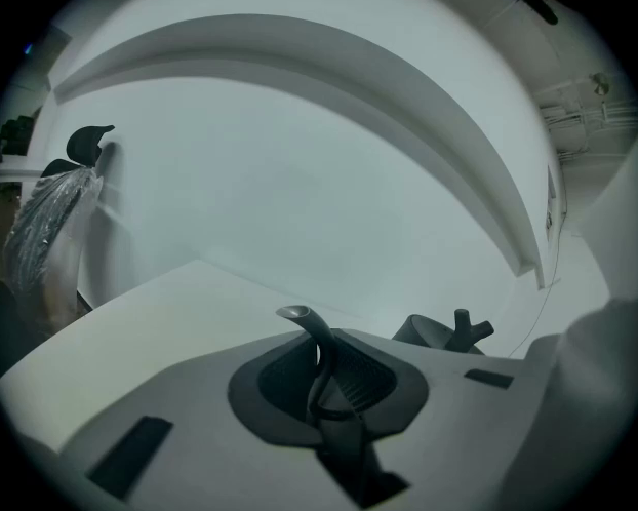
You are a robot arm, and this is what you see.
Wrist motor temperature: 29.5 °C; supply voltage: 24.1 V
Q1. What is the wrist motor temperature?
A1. 29.5 °C

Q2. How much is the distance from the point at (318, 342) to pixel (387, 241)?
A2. 43.8cm

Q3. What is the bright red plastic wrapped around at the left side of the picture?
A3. The plastic there is clear, not red.

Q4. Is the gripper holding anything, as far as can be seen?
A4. Nothing that can be clearly seen.

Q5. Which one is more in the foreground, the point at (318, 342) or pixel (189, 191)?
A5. the point at (318, 342)

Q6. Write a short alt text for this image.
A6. A fisheye view of a pale room with a dark curved fixture in front and a plastic-wrapped object off to the left.

